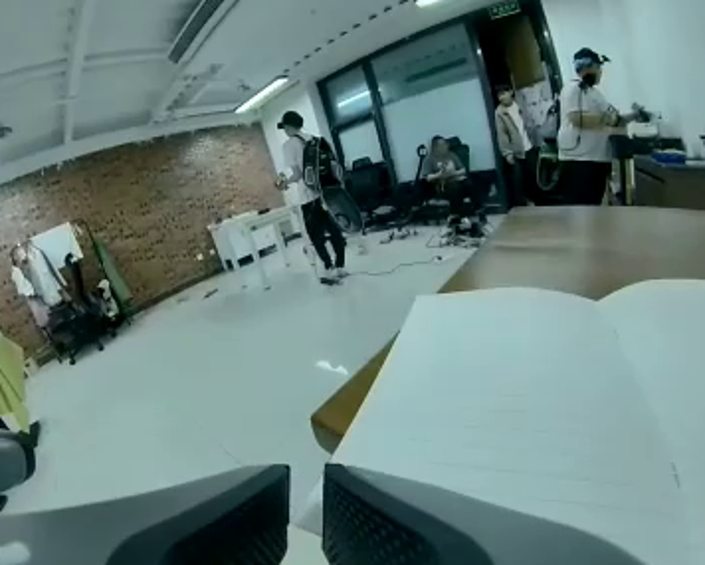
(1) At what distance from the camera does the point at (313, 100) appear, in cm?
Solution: Close to 439 centimetres.
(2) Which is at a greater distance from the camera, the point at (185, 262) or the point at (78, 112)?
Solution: The point at (185, 262) is further away.
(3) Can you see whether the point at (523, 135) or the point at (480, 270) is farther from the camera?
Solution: I think the point at (523, 135).
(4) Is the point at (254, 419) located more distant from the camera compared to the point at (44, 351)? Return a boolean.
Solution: false
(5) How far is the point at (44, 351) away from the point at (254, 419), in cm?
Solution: Close to 355 centimetres.
